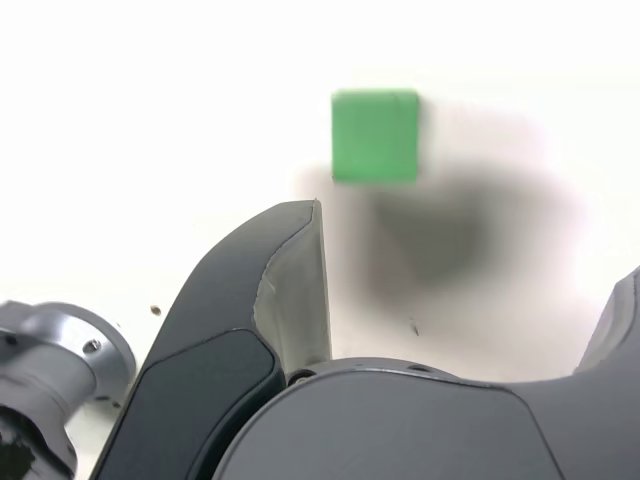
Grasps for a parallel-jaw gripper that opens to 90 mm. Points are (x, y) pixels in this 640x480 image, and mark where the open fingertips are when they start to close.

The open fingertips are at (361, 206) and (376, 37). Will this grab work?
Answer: Yes

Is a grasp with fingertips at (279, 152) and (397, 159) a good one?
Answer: No

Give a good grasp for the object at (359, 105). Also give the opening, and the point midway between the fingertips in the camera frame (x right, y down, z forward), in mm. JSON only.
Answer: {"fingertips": [[317, 129], [435, 130]], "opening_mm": 62, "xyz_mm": [31, -59, 207]}

